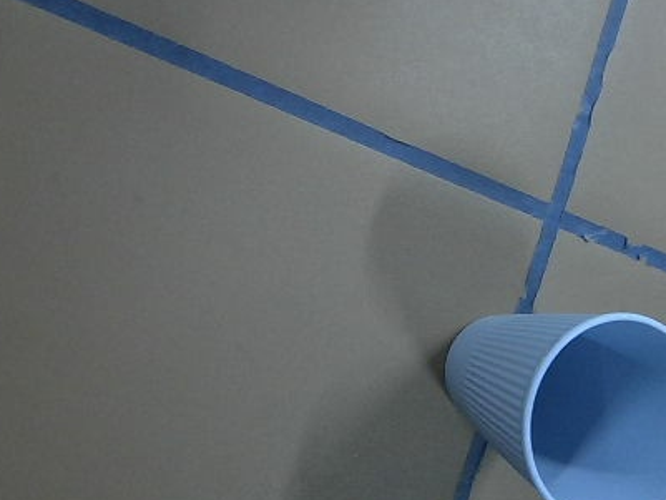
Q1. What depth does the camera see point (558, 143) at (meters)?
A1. 0.398

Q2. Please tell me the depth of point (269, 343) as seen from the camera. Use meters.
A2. 0.366

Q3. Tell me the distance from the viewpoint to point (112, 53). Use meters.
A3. 0.342

